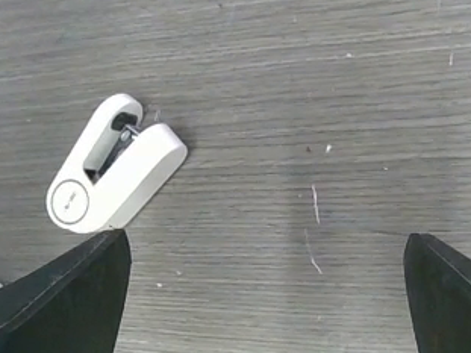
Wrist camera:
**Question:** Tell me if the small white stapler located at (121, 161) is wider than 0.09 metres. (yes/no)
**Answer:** no

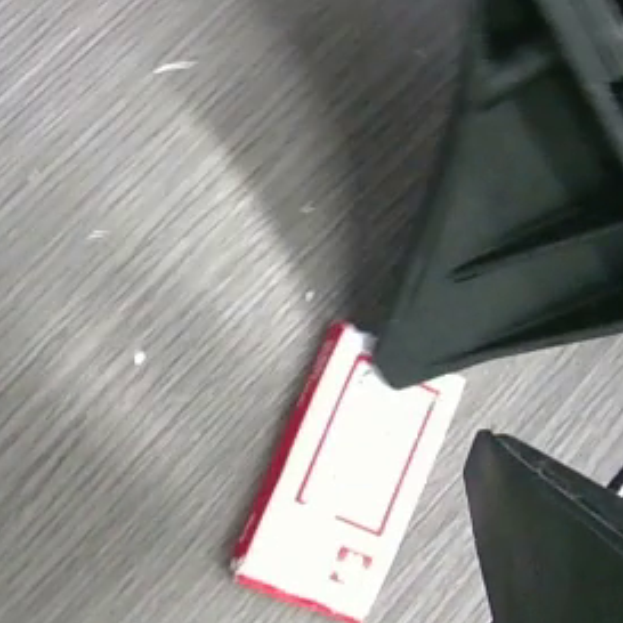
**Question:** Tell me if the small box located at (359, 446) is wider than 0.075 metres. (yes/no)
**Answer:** no

